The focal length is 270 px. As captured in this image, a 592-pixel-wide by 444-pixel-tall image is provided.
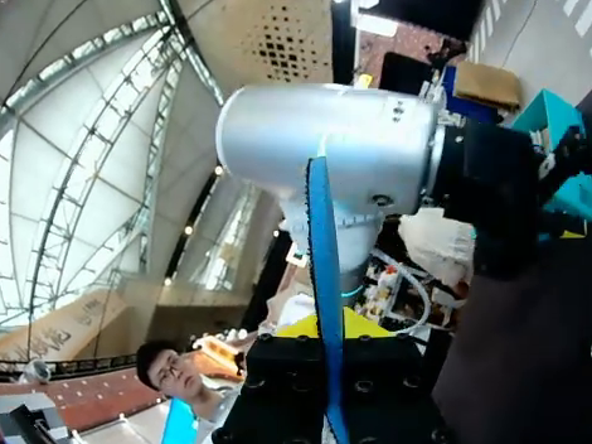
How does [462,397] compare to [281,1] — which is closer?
[462,397]

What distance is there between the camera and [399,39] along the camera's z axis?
17.526ft

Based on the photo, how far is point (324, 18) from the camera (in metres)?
4.99

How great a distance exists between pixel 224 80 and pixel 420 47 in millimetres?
5472

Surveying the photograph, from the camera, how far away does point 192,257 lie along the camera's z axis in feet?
19.67

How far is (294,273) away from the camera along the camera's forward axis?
740.9cm

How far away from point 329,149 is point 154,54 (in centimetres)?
560.8

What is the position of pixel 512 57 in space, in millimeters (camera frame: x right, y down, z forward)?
(2697, -2148, 2057)

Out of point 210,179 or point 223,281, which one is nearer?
point 210,179

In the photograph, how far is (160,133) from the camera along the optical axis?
175.78 inches

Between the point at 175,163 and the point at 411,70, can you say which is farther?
the point at 411,70

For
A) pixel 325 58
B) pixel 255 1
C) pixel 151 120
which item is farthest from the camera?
pixel 325 58

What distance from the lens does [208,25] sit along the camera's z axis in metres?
5.10

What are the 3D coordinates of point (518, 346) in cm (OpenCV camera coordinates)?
(49.6, 30.1, 40.0)

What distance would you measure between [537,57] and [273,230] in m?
7.05

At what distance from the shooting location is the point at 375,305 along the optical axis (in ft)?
8.47

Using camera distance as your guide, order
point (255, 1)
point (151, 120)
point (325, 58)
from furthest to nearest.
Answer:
point (325, 58), point (255, 1), point (151, 120)

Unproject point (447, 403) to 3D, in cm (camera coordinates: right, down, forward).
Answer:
(44.5, 58.1, 58.7)

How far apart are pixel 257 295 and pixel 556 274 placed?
724.1 cm

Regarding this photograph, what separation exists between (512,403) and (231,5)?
722.3 centimetres

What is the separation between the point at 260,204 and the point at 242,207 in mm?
479

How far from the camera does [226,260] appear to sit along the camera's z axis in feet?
22.16

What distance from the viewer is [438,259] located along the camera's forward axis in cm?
110.8
